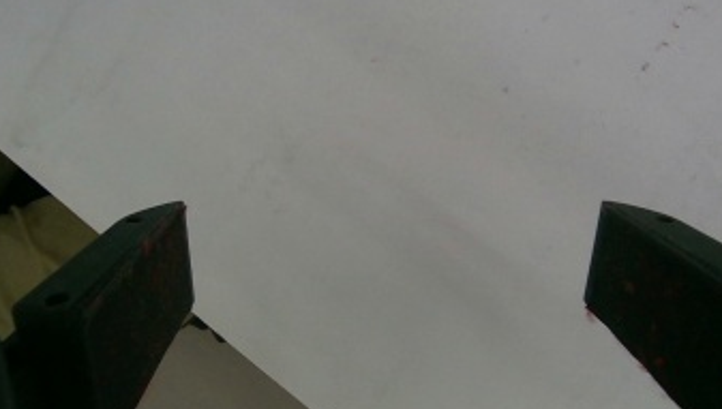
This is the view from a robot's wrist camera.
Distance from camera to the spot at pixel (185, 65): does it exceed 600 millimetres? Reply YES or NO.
NO
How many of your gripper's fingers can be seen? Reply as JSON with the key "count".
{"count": 2}
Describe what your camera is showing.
Two dark gripper fingers are held open over a mostly empty, pale grey-white surface with a few small marks and faint smudges.
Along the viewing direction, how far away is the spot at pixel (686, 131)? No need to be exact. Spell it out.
two hundred twenty-one millimetres
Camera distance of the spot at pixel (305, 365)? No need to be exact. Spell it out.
two hundred thirty-three millimetres
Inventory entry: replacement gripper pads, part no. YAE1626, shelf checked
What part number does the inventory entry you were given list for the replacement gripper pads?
YAE1626
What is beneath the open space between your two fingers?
A pale, flat surface lies beneath the space between the fingers.
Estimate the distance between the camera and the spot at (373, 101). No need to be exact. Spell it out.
two hundred thirty-two millimetres
